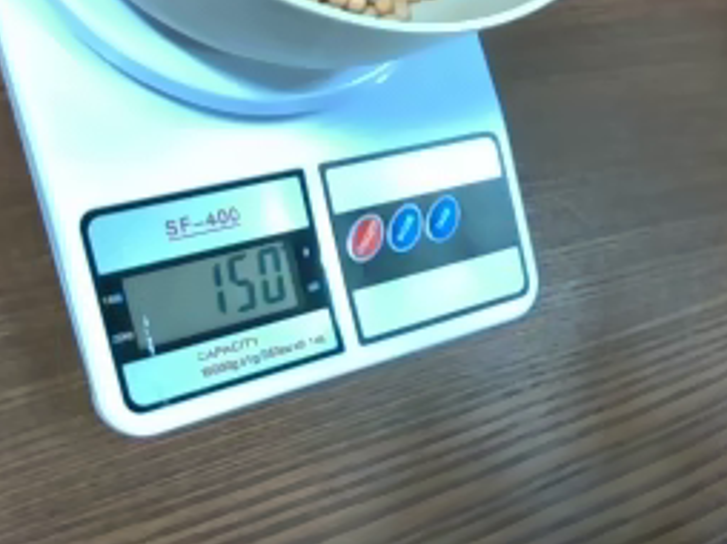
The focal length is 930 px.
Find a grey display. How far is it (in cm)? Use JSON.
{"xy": [230, 290], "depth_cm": 26.2}
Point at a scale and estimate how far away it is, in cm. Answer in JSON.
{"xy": [287, 213], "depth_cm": 27.0}
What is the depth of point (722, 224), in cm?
37.5
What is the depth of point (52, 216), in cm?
24.2
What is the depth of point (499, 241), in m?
0.305
